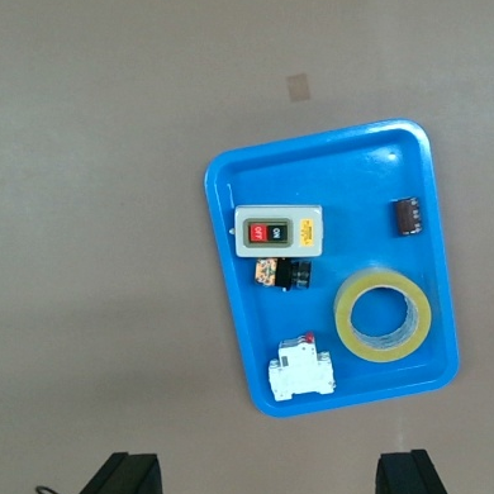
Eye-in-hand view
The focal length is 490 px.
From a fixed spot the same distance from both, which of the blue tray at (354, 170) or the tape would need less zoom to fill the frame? the blue tray
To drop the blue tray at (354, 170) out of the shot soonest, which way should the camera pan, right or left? left
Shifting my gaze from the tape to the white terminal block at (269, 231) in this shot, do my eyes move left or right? left
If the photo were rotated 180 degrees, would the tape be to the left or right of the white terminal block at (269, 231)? left
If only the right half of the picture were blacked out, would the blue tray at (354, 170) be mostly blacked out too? yes
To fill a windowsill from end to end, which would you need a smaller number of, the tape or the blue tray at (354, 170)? the blue tray
